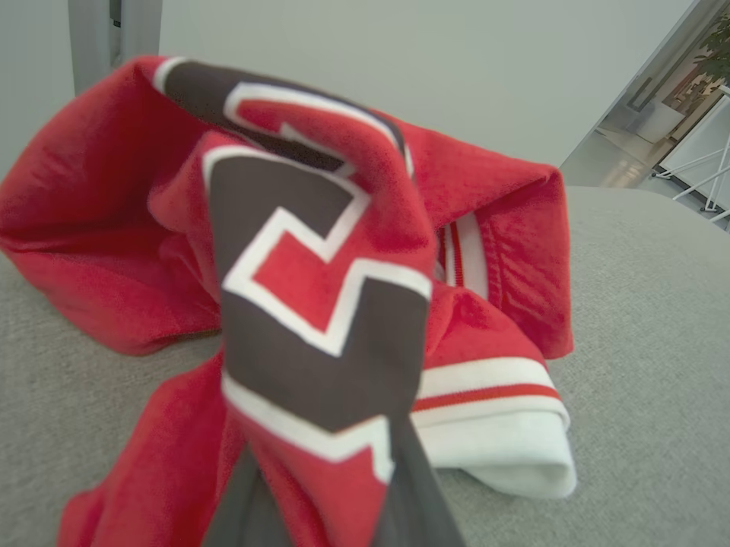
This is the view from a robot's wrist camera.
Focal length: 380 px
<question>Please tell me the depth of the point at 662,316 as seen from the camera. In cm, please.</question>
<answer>28.7 centimetres</answer>
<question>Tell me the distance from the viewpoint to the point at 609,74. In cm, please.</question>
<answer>81.9 centimetres</answer>
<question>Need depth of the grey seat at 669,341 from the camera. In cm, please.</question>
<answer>26.1 centimetres</answer>
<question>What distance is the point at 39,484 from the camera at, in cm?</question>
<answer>8.8 centimetres</answer>
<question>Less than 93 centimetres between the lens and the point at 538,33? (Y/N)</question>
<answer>Y</answer>
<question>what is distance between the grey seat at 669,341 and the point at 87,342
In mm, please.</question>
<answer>332 millimetres</answer>
